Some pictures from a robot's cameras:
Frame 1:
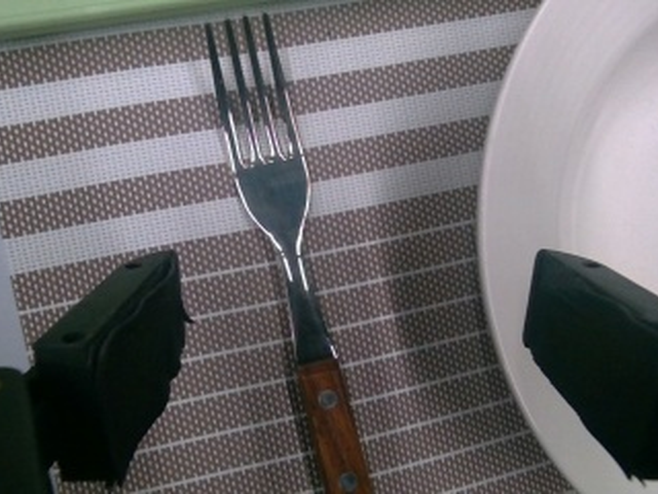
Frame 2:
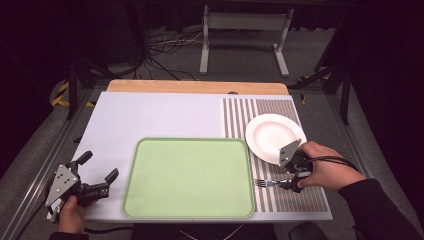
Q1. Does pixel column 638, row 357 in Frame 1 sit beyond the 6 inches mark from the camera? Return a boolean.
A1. False

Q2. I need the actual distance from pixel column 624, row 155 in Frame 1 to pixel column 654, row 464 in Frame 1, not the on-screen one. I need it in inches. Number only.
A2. 4.8

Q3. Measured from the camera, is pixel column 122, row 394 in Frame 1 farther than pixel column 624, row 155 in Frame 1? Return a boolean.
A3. False

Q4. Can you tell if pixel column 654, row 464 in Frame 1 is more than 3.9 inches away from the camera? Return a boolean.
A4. False

